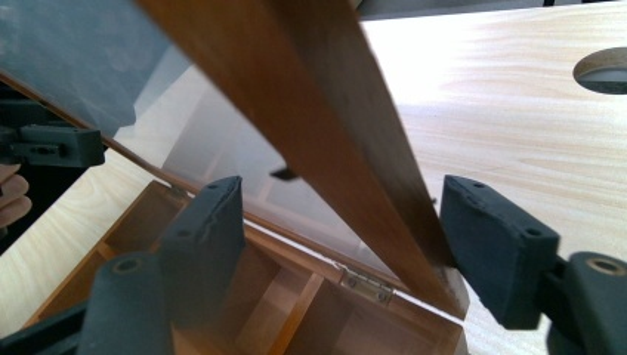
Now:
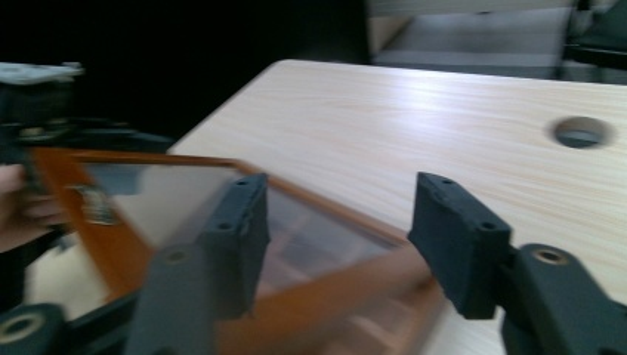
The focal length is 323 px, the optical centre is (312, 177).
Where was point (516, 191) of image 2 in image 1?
[540, 169]
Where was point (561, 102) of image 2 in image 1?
[583, 32]
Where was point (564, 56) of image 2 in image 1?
out of view
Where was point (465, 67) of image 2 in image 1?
hidden
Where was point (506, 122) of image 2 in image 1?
[509, 70]
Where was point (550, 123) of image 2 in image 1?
[573, 63]
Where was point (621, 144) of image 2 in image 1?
out of view
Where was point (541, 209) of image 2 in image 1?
[584, 194]
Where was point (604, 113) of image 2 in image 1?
out of view
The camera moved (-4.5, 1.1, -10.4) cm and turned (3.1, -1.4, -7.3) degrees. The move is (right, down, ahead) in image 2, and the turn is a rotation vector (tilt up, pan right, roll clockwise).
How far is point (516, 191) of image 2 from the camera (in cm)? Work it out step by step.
Same point in image 1: (540, 169)
Lens distortion: small
Corrected for the turn = (540, 169) rotated by (-3.1, 1.4, 7.3) degrees = (551, 217)
Shift in x = 551 - 516 = 35 px
Pixels from centre = 551 - 312 = 239 px
Depth = (focal length · move right - pixels from centre · move ahead) / shift = (323 · (-4.5) - 239 · (-10.4)) / 35 = (-1453.5 - (-2485.6)) / 35 = 1032.1 / 35 = 29.5 cm
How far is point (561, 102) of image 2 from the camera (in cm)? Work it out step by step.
Same point in image 1: (583, 32)
Lens distortion: small
Corrected for the turn = (583, 32) rotated by (-3.1, 1.4, 7.3) degrees = (606, 85)
Shift in x = 606 - 561 = 45 px
Pixels from centre = 606 - 312 = 294 px
Depth = (focal length · move right - pixels from centre · move ahead) / shift = (323 · (-4.5) - 294 · (-10.4)) / 45 = (-1453.5 - (-3057.6)) / 45 = 1604.1 / 45 = 35.6 cm
